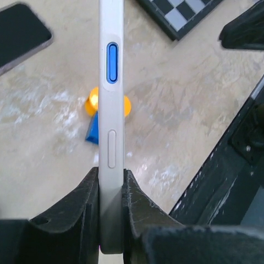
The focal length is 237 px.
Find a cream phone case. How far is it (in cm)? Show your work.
Location: (111, 109)
Opposite edges: (98, 127), (124, 127)
Size in pixels = 124 - 98 = 26 px
Real size ≈ 1.2 cm
Distance from the camera = focal length · real size / size in pixels = 237 · 1.2 / 26 = 10.9 cm
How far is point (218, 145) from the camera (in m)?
0.431
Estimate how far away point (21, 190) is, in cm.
29.8
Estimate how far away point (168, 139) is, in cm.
39.5
